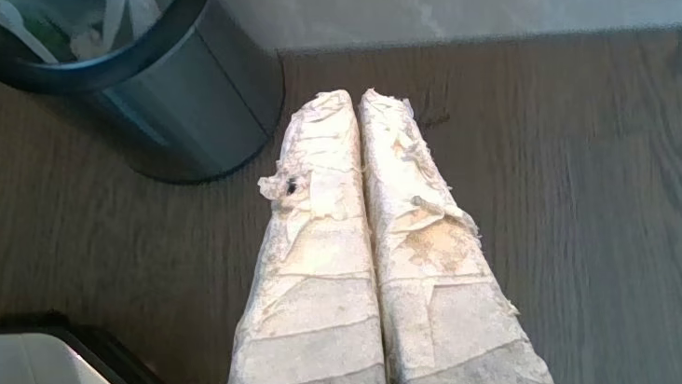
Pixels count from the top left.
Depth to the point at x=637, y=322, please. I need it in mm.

about 674 mm

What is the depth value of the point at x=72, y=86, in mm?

about 379 mm

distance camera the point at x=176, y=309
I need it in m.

about 0.68 m

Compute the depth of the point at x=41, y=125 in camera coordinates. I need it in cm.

about 72 cm

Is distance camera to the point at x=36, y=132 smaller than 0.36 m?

no

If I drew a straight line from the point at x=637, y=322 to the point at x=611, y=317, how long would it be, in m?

about 0.03 m

